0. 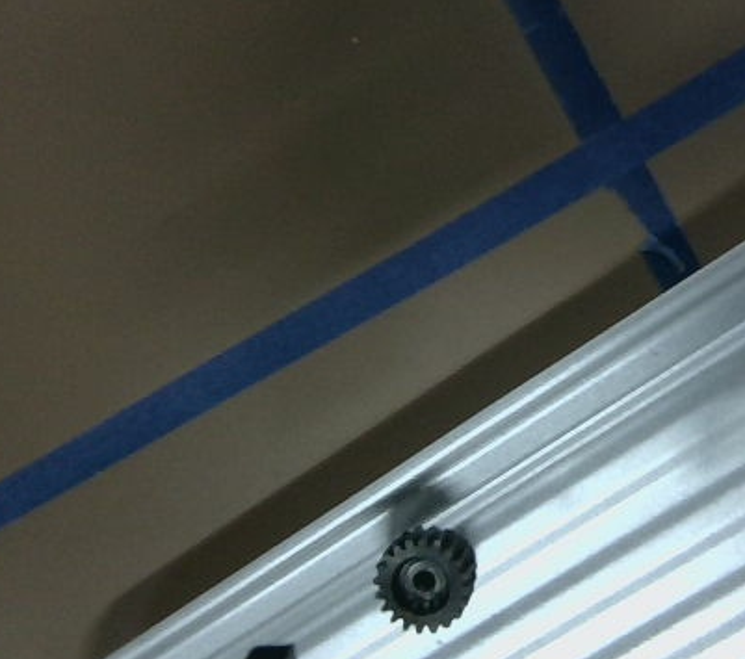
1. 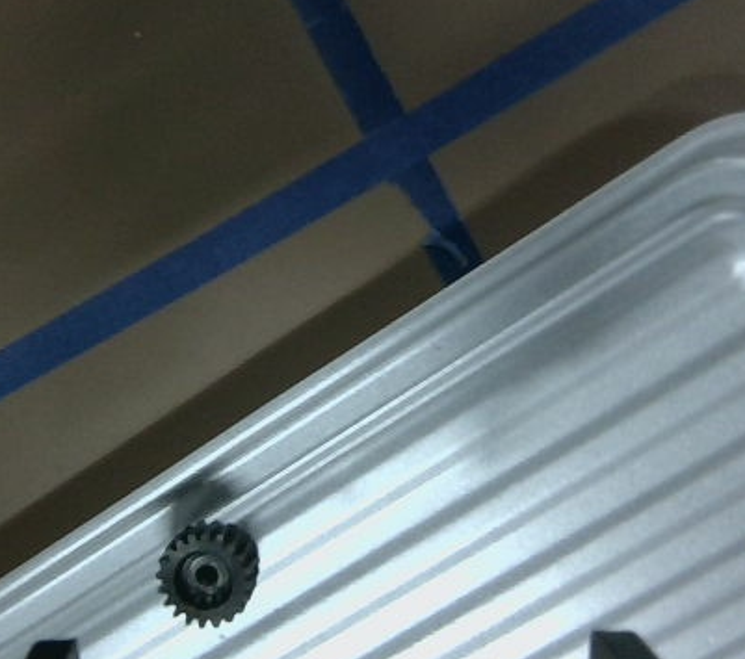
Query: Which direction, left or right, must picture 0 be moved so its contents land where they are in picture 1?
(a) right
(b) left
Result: (b)
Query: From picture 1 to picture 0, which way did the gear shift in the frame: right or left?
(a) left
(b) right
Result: (b)
